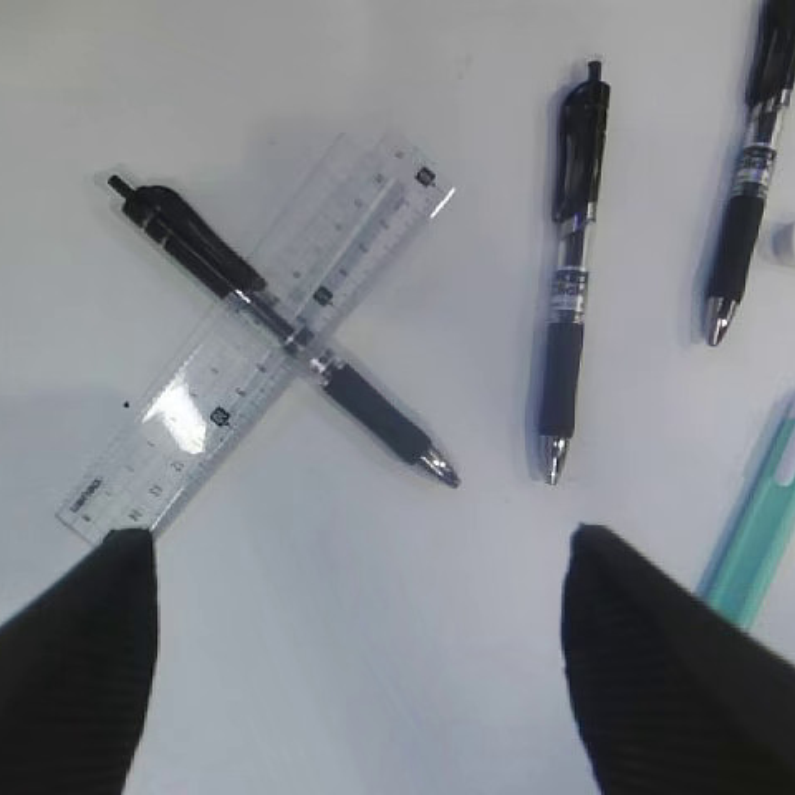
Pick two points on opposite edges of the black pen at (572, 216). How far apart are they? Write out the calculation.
Real size ≈ 14.7 cm
Edges: (544, 478), (589, 65)
Size in the image = √((589 - 544)² + (478 - 65)²) = 415 px
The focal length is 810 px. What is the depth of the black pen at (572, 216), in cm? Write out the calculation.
Distance = focal length × real size / size in the image = 810 × 14.7 / 415 = 28.7 cm
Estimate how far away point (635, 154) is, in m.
0.291
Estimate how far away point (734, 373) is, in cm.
28.9
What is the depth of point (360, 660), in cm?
26.1
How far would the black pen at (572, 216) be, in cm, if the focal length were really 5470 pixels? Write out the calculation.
Distance = focal length × real size / size in the image = 5470 × 14.7 / 415 = 193.8 cm
